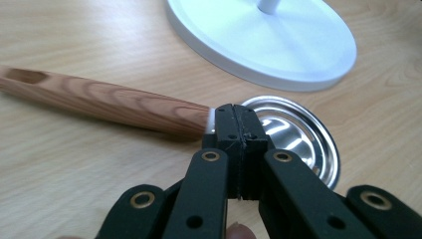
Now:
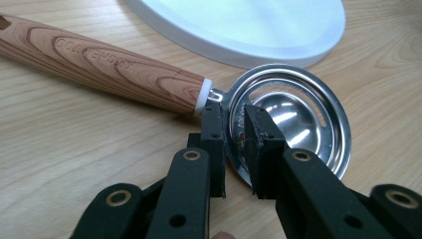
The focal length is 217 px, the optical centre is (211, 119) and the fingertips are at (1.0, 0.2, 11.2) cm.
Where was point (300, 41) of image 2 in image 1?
[321, 66]
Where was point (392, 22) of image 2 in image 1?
[396, 46]
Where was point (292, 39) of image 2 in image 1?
[315, 65]
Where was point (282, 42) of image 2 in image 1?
[307, 67]
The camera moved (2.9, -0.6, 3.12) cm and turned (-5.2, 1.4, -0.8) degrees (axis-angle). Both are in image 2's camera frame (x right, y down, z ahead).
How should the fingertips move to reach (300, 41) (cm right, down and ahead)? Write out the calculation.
Match in image 1: (321, 66)
Lens distortion: small
Corrected for the turn = (321, 66) rotated by (5.2, -1.4, 0.8) degrees = (318, 47)
Shift in x = 318 − 300 = 18 px
Pixels from centre = 318 − 211 = 107 px
Depth = (focal length × move right − pixels from centre × move ahead) / shift = (217 × 2.9 − 107 × 3.12) / 18 = (629.3 − 333.84) / 18 = 295.46 / 18 = 16.4 cm
Right of the camera = (x − centre x) × depth / focal length = (300 − 211) × 16.4 / 217 = 6.7 cm
Down from the camera = (y − centre y) × depth / focal length = (41 − 119) × 16.4 / 217 = -5.9 cm
Offset = (right, down, depth) − fingertips = (6.7, -5.9, 16.4) − (1.0, 0.2, 11.2) = (5.7, -6.1, 5.2) cm
Between the fingers? no
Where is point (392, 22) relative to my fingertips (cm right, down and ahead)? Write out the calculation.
Match in image 1: (396, 46)
Lens distortion: small
Corrected for the turn = (396, 46) rotated by (5.2, -1.4, 0.8) degrees = (394, 28)
Shift in y = 28 − 22 = 6 px, too small to triangulate
Estimated depth ≈ 24.9 cm
Right of the camera ≈ 21.1 cm
Down from the camera ≈ -11.3 cm
Offset = (right, down, depth) − fingertips = (21.1, -11.3, 24.9) − (1.0, 0.2, 11.2) = (20.1, -11.5, 13.7) cm
Between the fingers? no
